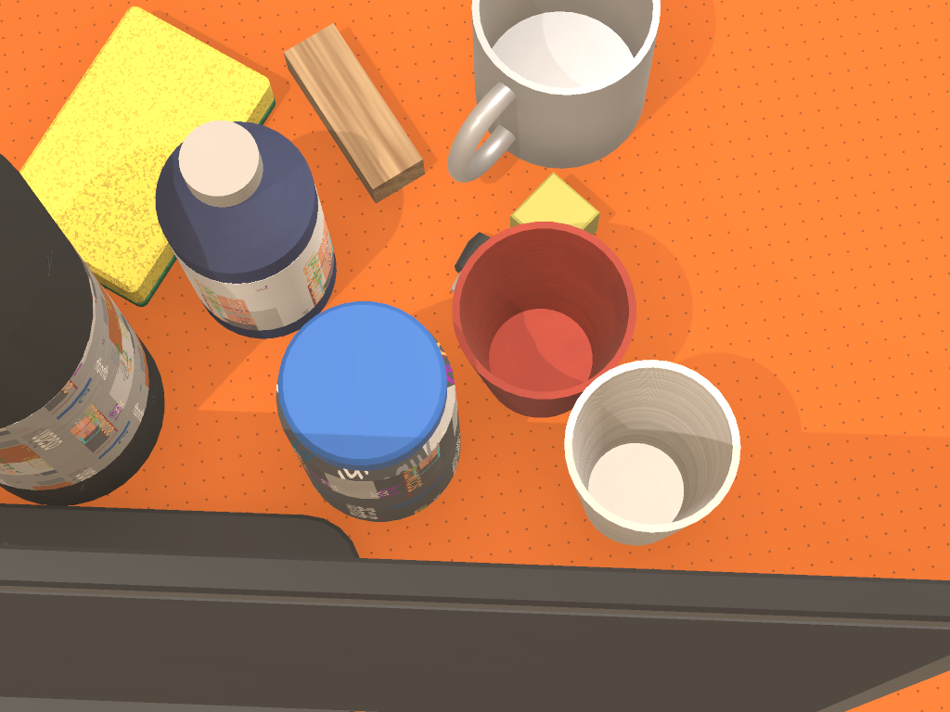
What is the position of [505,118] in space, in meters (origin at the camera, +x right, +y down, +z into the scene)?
(0.013, -0.103, 0.854)

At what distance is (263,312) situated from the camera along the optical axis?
0.831m

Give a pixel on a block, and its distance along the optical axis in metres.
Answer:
(354,113), 0.876 metres

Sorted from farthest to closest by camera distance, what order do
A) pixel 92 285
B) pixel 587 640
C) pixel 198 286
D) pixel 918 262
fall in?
pixel 918 262, pixel 198 286, pixel 92 285, pixel 587 640

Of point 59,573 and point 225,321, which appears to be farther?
point 225,321

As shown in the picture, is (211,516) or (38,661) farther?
(211,516)

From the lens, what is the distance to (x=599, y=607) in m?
0.378

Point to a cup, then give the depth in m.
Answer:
(650, 450), 0.854 m

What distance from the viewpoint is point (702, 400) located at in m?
0.771

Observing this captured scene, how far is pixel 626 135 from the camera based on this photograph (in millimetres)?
887

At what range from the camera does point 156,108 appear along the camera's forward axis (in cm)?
87.0

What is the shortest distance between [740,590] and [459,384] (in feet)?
1.617

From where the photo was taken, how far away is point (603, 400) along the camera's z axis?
30.75 inches

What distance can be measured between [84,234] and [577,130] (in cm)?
21.8

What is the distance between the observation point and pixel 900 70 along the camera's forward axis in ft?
2.947

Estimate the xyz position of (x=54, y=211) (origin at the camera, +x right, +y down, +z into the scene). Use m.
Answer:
(-0.183, -0.063, 0.860)

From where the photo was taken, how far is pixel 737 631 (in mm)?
403

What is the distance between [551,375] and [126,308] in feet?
0.627

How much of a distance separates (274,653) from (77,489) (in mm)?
356
